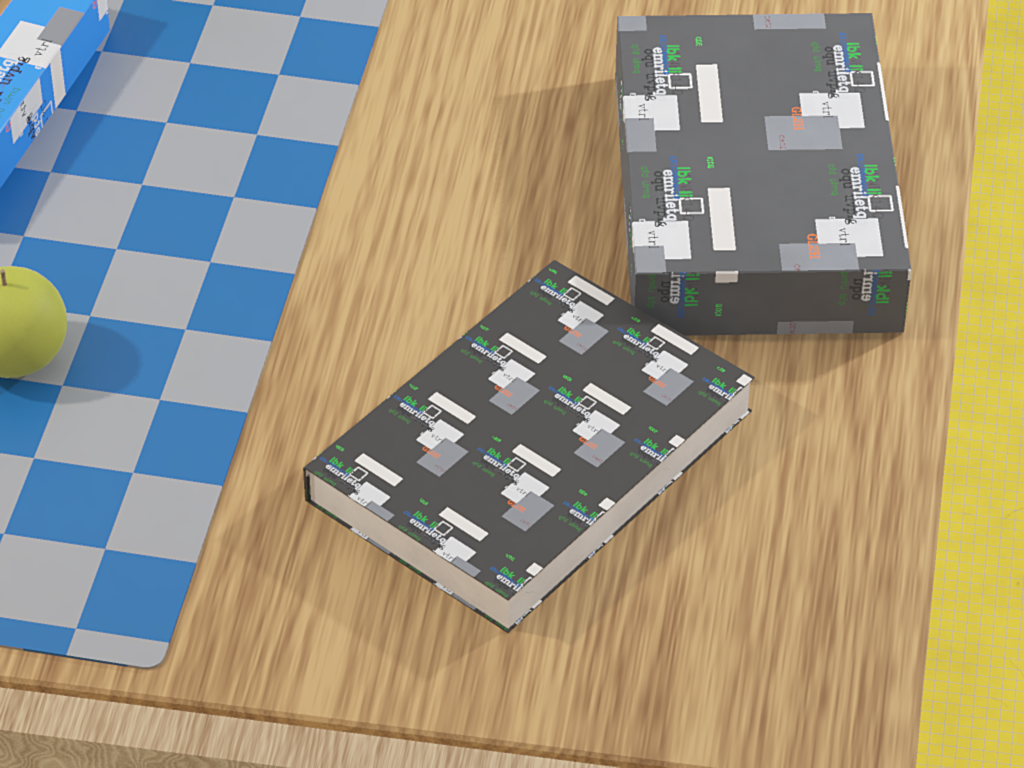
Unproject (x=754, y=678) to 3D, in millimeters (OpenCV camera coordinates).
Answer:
(120, 146, 1676)

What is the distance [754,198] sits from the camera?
1.847 metres

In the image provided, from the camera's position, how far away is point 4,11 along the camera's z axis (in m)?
1.968

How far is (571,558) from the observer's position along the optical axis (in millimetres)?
1715

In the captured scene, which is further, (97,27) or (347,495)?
(97,27)

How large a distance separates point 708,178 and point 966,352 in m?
0.918

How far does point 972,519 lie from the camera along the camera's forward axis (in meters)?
2.609

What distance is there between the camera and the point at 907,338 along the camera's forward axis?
1.841 m

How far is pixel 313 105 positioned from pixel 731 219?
0.916 feet

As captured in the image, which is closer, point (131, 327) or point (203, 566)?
point (203, 566)

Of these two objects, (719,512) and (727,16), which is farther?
(727,16)

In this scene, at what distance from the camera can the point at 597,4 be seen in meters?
2.036

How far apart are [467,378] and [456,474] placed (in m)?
0.069

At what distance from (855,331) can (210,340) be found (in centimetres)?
35.0

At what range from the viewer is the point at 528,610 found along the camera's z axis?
5.592ft

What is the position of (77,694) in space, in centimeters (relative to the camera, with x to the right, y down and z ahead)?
(-21.5, 15.4, 167.3)

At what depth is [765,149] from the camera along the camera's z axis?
187.4 centimetres

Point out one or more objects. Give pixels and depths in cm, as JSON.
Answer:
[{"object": "book", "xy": [528, 443], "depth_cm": 174.9}]
